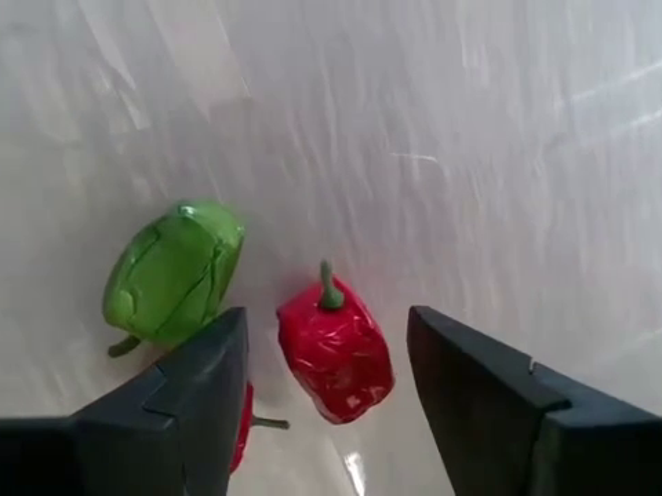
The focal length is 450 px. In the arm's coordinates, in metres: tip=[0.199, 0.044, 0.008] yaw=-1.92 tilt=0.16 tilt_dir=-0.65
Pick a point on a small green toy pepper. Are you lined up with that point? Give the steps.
Small green toy pepper: pixel (177, 263)
Going straight down, the gripper lands at: (337, 324)
Offset right in the picture ≈ -0.037 m
Offset up in the picture ≈ 0.016 m
Picture right, in the arm's axes = (cos(yaw), sin(yaw)) = (cos(-1.92), sin(-1.92)) = (-0.342, -0.940)
Picture up, in the arm's axes = (-sin(yaw), cos(yaw)) = (0.940, -0.342)
Move = offset right * picture right + offset up * picture up = -0.037 * (-0.342, -0.940) + 0.016 * (0.940, -0.342) = (0.028, 0.029) m
Goal = tip + move = (0.199, 0.044) + (0.028, 0.029) = (0.227, 0.073) m
Length of the move = sqrt(0.028^2 + 0.029^2) = 0.040 m
Lined up (within 0.02 m)? 0.040 >= 0.02, so no
